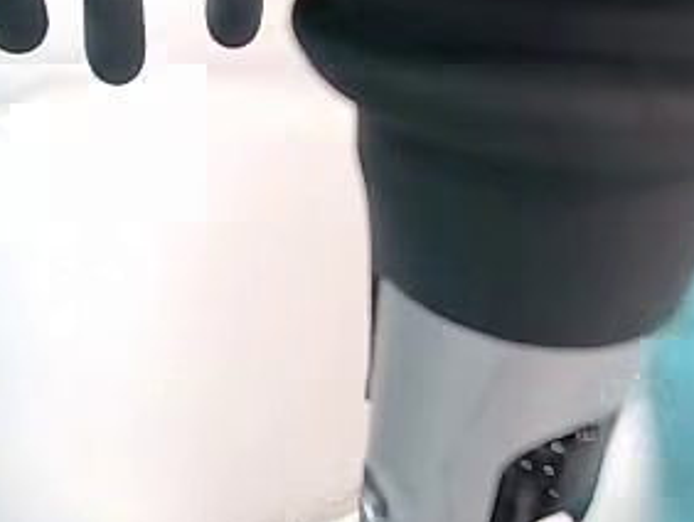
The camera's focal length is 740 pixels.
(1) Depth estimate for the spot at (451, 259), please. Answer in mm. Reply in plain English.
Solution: The distance between the lens and the spot at (451, 259) is 63 mm.
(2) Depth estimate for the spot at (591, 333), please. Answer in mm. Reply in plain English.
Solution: The distance between the lens and the spot at (591, 333) is 65 mm.
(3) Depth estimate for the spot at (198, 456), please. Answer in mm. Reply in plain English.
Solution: The distance between the lens and the spot at (198, 456) is 269 mm.
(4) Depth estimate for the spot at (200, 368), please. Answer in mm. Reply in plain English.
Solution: The distance between the lens and the spot at (200, 368) is 267 mm.
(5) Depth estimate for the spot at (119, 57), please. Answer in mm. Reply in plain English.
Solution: The distance between the lens and the spot at (119, 57) is 159 mm.
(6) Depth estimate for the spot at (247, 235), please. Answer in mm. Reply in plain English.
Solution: The distance between the lens and the spot at (247, 235) is 270 mm.
